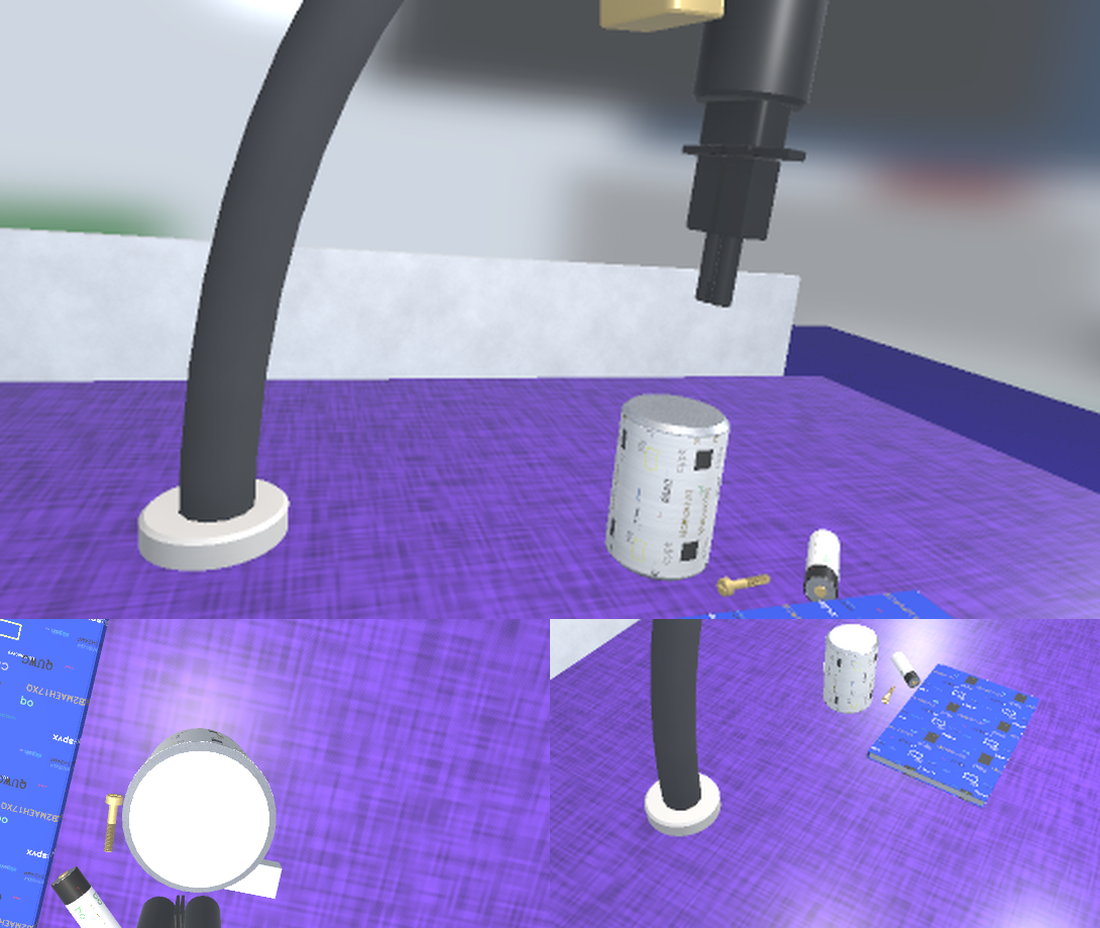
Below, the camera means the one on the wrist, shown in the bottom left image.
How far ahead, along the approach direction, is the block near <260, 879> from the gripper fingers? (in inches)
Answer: 6.7 inches from the fingertips.
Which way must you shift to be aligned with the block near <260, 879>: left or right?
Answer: I'm going with right.
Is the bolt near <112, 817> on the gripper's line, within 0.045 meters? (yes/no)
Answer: no
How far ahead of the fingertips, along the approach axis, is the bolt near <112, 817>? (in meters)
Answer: The bolt near <112, 817>: 0.177 meters.
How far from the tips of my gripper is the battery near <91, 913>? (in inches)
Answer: Around 7.6 inches, I'd say.
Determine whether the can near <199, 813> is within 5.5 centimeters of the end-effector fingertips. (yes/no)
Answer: no
